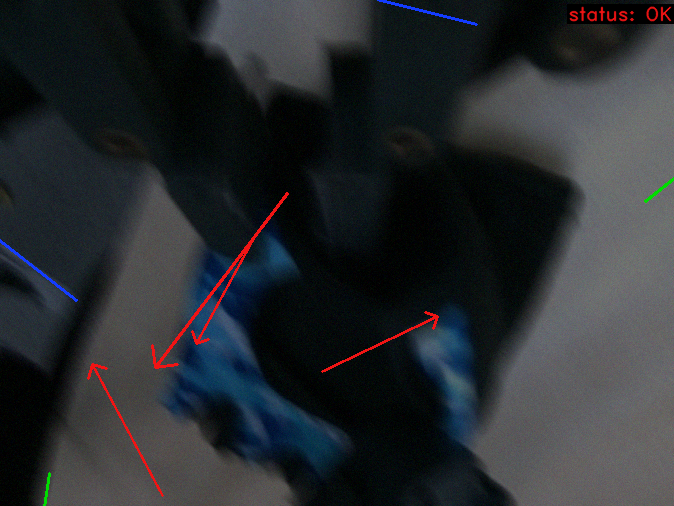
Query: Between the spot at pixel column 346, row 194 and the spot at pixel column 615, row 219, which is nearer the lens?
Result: The spot at pixel column 346, row 194
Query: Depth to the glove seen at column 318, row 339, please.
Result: About 127 mm
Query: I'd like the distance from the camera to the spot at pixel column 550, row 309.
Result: About 127 mm
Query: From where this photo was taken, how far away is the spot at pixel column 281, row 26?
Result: About 116 mm
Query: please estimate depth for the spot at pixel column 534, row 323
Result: About 130 mm
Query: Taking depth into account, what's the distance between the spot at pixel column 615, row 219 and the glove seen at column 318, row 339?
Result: About 75 mm
